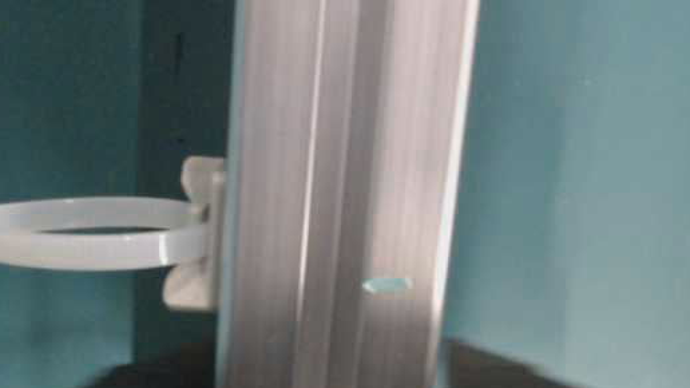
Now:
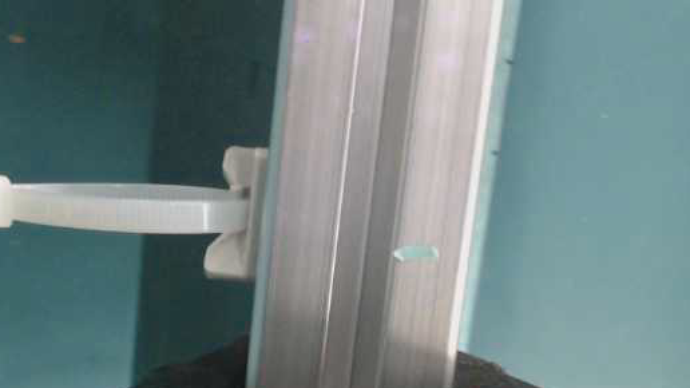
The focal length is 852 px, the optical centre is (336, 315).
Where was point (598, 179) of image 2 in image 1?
[594, 173]
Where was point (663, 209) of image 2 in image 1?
[668, 201]
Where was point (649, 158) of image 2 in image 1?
[650, 146]
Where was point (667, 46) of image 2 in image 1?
[667, 20]
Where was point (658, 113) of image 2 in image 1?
[659, 95]
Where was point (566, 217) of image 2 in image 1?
[560, 216]
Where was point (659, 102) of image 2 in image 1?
[660, 83]
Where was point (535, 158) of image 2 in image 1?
[523, 153]
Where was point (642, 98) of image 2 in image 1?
[641, 80]
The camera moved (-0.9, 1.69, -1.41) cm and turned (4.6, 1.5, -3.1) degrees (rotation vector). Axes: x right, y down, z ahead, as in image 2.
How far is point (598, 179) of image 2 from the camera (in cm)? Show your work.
In image 1: (594, 173)
Lens distortion: small
Corrected for the turn = (594, 173) rotated by (-4.6, -1.5, 3.1) degrees = (573, 257)
Shift in y = 257 − 179 = 78 px
Pixels from centre = 257 − 315 = -58 px
Depth = (focal length × move down − pixels from centre × move ahead) ÷ shift = (852 × 1.69 − (-58) × (-1.41)) ÷ 78 = (1439.88 − 81.78) ÷ 78 = 1358.1 ÷ 78 = 17.4 cm
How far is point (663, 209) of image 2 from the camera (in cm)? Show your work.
In image 1: (668, 201)
Lens distortion: small
Corrected for the turn = (668, 201) rotated by (-4.6, -1.5, 3.1) degrees = (644, 288)
Shift in y = 288 − 209 = 79 px
Pixels from centre = 288 − 315 = -27 px
Depth = (focal length × move down − pixels from centre × move ahead) ÷ shift = (852 × 1.69 − (-27) × (-1.41)) ÷ 79 = (1439.88 − 38.07) ÷ 79 = 1401.81 ÷ 79 = 17.7 cm
